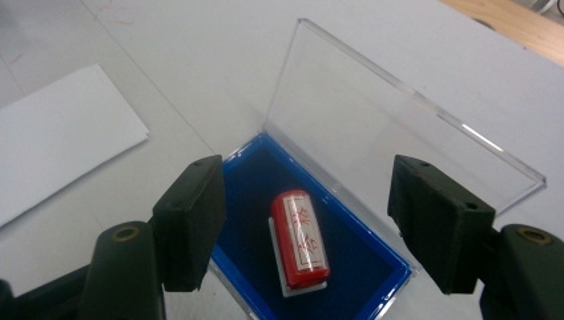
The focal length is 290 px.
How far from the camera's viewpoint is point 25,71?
0.860 ft

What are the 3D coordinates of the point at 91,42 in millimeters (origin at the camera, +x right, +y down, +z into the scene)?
(-186, -116, 281)

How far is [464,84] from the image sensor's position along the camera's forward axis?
25.8 centimetres

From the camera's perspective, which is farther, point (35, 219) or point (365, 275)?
point (35, 219)

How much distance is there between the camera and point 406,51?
27.8 cm

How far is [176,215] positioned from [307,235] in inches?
3.88

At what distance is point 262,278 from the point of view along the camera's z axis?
16.5 centimetres

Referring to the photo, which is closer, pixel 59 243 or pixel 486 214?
pixel 486 214

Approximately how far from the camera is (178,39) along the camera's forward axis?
0.927 ft

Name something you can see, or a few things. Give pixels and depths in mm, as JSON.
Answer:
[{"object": "red stamp", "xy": [301, 238], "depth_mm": 153}]

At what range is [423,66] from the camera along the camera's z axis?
0.268 metres

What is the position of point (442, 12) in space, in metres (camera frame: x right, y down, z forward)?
(0.173, -0.158, 0.307)

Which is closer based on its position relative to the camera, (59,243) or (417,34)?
(59,243)

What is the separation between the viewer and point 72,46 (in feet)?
0.913

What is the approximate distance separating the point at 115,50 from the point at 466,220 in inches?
12.38

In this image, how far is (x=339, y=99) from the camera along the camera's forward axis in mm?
247

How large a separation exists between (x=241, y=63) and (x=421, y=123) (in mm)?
166

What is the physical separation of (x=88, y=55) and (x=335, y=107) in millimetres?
238
